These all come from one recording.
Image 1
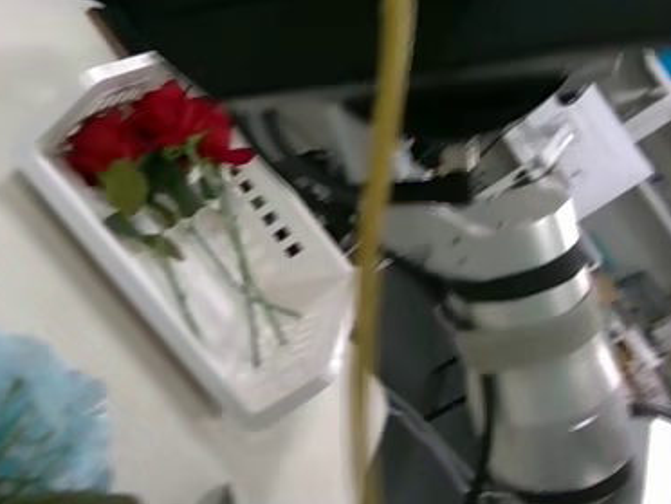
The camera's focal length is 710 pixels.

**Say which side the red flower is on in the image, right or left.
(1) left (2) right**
(1) left

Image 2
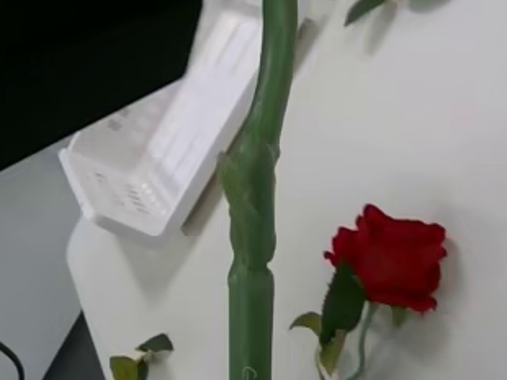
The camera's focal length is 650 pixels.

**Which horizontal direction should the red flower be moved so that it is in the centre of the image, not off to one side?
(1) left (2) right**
(1) left

